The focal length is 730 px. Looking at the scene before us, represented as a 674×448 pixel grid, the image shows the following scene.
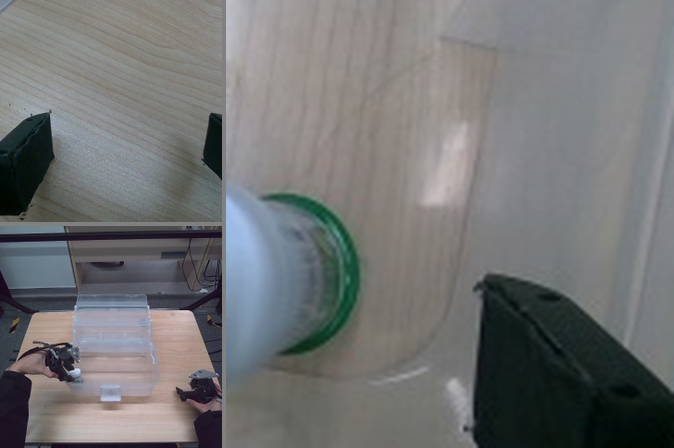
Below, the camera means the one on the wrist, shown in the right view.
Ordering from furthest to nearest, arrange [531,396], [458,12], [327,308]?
1. [458,12]
2. [327,308]
3. [531,396]

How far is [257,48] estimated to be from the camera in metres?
0.18

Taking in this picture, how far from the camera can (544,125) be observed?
0.20 m

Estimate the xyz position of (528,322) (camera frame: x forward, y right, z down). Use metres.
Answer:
(0.095, 0.009, 0.012)

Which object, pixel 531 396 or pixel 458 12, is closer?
pixel 531 396

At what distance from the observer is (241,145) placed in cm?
18.2

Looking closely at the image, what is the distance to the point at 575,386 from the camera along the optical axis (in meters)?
0.08

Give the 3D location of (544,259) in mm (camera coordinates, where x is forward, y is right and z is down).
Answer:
(199, 23, 9)

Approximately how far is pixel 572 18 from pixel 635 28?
1.6cm

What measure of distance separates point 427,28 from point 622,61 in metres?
0.05

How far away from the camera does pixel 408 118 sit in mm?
192

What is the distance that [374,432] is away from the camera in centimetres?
18.8

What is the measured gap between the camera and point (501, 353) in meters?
0.10

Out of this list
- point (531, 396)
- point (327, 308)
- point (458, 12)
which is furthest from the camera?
point (458, 12)

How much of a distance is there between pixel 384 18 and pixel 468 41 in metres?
0.02

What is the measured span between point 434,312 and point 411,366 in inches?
0.60

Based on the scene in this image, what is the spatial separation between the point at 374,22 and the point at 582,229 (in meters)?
0.07

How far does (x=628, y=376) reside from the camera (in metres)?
0.08

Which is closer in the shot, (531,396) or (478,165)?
(531,396)

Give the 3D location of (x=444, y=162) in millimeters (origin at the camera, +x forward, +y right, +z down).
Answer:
(194, -2, -16)

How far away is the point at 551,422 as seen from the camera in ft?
0.28

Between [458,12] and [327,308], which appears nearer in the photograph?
[327,308]

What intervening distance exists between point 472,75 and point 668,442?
13.3cm
